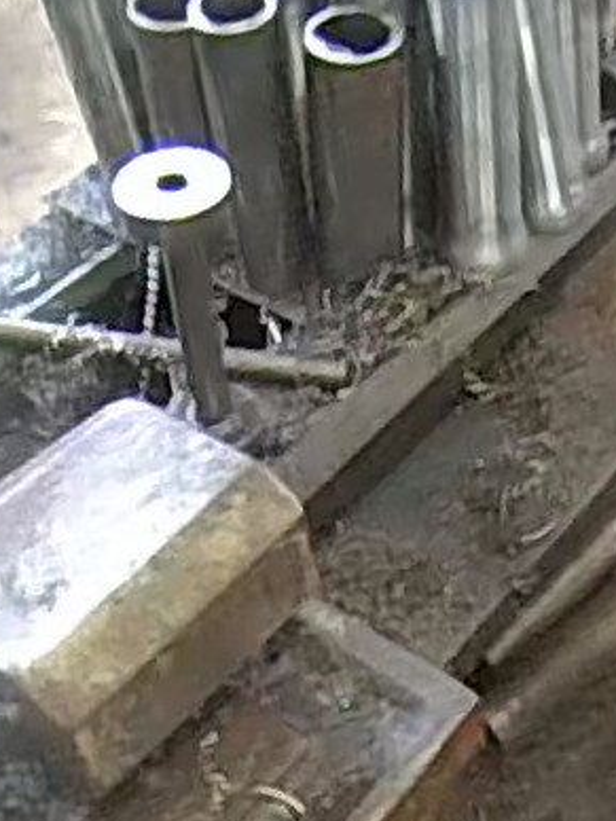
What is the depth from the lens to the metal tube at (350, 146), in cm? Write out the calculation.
Edge pixels: (353, 6), (367, 277)
Actual size across the view ~ 15.3 cm
Size in pixels = sqrt((367 - 353)**2 + (277 - 6)**2) = 271 px
Focal length ~ 1410 px
Distance = focal length * actual size / size in pixels = 1410 * 15.3 / 271 = 79.6 cm
